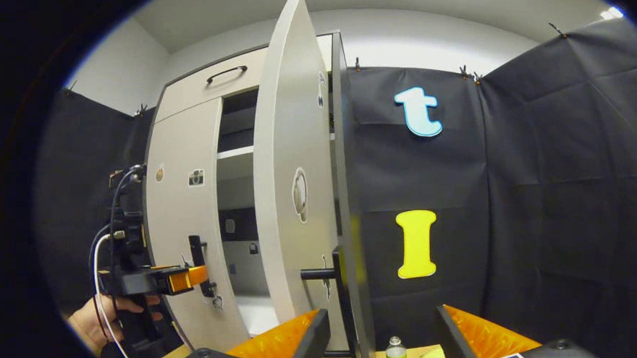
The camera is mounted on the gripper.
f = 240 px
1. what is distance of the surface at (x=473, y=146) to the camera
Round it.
72 cm, roughly.
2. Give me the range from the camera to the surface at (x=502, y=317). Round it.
51 cm from the camera.
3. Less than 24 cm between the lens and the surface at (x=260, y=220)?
yes
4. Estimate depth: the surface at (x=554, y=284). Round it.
That's 33 cm.
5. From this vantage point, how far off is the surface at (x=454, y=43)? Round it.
It's 85 cm away.
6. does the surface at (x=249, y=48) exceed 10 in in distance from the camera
yes
